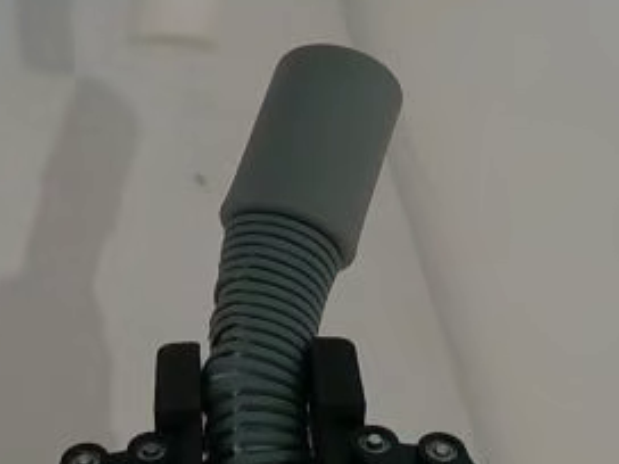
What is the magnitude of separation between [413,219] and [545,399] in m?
0.126

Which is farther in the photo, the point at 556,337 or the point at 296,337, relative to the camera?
the point at 556,337

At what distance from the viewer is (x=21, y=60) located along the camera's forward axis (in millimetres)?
246

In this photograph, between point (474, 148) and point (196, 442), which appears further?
point (474, 148)

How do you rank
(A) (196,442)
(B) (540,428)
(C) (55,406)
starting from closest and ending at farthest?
1. (A) (196,442)
2. (C) (55,406)
3. (B) (540,428)

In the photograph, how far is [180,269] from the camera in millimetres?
274

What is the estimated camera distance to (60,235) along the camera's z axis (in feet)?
0.794

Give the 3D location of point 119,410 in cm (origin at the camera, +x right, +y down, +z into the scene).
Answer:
(-5.3, 5.0, 24.3)

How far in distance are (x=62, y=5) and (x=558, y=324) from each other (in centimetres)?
28.4

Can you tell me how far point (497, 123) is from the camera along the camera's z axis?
1.487ft

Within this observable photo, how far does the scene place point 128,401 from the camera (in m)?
0.246

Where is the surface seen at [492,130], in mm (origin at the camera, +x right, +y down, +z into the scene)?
(89, -50, 454)

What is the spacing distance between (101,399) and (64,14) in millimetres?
114

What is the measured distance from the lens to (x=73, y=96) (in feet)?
0.845

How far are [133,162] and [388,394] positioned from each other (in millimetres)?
137

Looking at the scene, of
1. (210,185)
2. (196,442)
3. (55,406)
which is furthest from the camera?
(210,185)

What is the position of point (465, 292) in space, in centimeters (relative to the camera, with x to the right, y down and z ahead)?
(6.8, 2.7, 40.4)

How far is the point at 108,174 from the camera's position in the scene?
0.854 feet

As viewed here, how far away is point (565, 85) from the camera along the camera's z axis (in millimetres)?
431

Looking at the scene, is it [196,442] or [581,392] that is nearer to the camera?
[196,442]

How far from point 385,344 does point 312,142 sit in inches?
7.43

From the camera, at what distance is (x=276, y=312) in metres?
0.163

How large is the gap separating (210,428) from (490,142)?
0.327m
